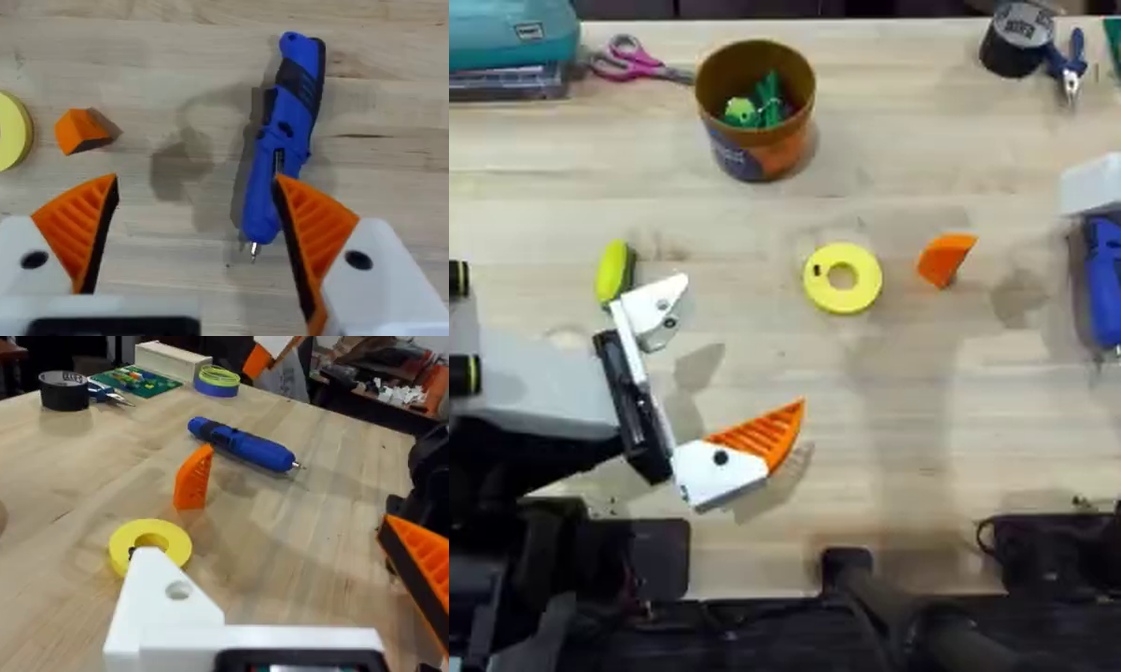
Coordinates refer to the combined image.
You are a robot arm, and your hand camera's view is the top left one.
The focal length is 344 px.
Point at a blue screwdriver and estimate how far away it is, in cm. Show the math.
Pixel: (281, 139)
Edges: (261, 244), (306, 37)
Apparent span = sqrt((306 - 261)^2 + (244 - 37)^2) = 212 px
Physical span ≈ 20.0 cm
Depth = focal length * physical span / apparent span = 344 * 20.0 / 212 = 32.5 cm
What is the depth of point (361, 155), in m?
0.362
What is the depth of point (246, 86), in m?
0.356
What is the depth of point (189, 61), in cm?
35.4
